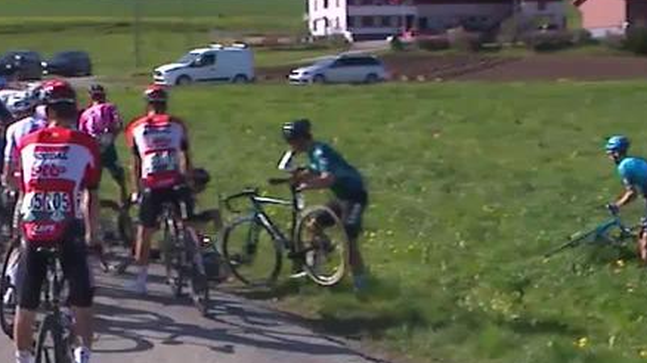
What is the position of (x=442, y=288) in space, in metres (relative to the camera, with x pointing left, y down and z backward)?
(-1.00, 0.91, -12.58)

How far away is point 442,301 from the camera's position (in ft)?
38.5

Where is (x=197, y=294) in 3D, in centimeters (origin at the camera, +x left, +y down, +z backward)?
(98, 88, -1131)

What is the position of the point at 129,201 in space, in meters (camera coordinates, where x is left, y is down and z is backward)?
(1.90, 0.20, -14.23)

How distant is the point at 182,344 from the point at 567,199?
32.4 feet

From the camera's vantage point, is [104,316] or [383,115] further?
[383,115]

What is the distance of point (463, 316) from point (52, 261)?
13.3ft

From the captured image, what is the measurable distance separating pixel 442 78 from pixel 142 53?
20.2 metres

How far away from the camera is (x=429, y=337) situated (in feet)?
33.5

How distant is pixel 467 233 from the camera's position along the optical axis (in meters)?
16.1

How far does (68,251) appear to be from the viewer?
776 cm

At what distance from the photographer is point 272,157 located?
79.3 feet

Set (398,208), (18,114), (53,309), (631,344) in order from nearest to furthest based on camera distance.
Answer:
(53,309)
(631,344)
(18,114)
(398,208)

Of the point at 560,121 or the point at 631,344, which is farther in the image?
the point at 560,121

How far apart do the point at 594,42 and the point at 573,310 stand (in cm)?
5992

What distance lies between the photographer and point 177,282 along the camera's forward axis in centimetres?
1184

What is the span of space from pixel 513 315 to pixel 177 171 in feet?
9.44

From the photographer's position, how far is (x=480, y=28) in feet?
256

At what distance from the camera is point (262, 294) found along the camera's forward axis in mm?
12273

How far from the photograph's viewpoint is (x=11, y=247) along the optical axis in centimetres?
1018

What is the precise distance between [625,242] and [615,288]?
5.92 feet

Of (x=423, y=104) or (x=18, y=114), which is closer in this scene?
(x=18, y=114)

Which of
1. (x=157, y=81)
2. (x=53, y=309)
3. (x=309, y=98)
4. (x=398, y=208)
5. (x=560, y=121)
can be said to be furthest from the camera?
(x=157, y=81)
